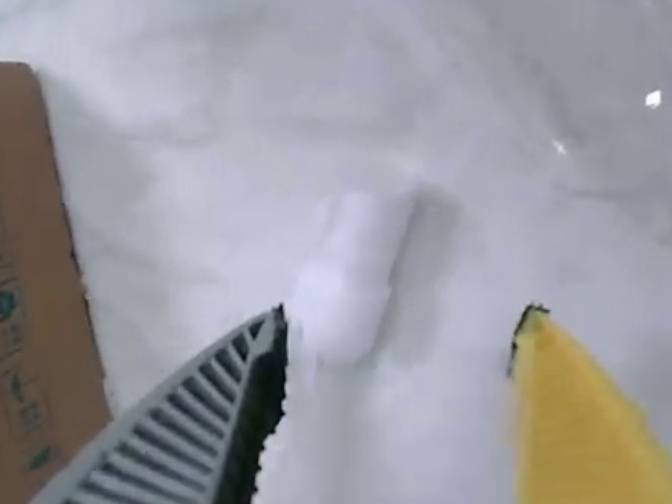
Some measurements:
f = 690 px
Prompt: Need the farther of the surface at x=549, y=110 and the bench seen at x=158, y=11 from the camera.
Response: bench seen at x=158, y=11

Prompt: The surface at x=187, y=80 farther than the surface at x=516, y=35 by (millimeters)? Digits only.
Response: 37

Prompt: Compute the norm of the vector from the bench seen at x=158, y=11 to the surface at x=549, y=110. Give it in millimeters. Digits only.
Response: 105

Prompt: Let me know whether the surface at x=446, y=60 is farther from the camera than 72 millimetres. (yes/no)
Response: Yes

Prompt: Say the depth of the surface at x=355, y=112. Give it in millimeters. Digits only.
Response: 168

